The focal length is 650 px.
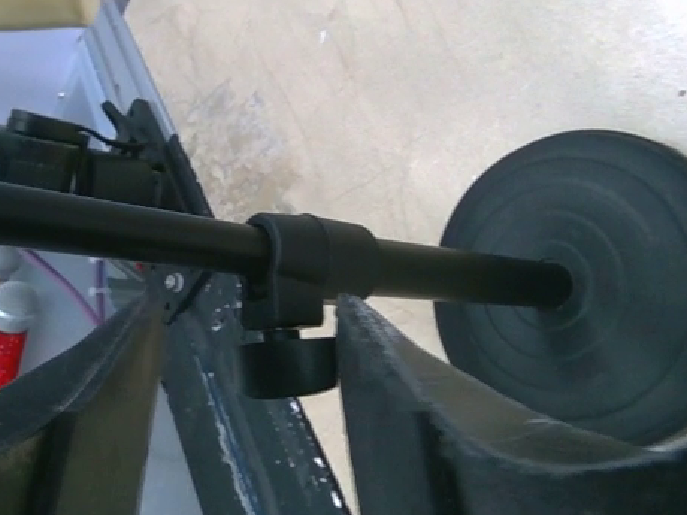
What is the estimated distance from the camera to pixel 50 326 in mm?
628

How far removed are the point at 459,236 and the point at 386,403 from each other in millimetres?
187

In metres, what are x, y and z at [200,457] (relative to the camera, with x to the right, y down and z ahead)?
(-0.091, 0.127, 0.407)

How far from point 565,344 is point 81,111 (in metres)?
0.56

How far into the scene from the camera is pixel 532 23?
0.910ft

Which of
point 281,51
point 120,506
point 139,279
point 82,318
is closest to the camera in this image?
point 120,506

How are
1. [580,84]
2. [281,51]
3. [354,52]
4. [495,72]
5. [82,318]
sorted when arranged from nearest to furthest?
[580,84], [495,72], [354,52], [281,51], [82,318]

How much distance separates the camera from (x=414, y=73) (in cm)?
32.2

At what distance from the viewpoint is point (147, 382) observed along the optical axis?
0.12m

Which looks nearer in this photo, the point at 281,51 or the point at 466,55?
the point at 466,55

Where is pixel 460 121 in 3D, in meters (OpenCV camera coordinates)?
(0.052, -0.061, 0.300)

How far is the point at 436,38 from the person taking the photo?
0.31 metres

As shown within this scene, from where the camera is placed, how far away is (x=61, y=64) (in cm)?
67.4

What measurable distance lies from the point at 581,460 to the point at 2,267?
733mm

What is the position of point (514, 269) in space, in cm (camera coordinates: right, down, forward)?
(5.2, 0.3, 21.3)

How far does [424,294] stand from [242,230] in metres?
0.06

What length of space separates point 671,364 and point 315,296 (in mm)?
129

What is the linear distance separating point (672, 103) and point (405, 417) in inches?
7.76

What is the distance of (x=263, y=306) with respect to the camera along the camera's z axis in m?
0.14

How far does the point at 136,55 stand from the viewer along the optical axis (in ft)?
1.84

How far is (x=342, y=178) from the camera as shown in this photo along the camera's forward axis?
352 mm

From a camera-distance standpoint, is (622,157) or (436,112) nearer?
(622,157)

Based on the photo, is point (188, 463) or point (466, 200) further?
point (188, 463)
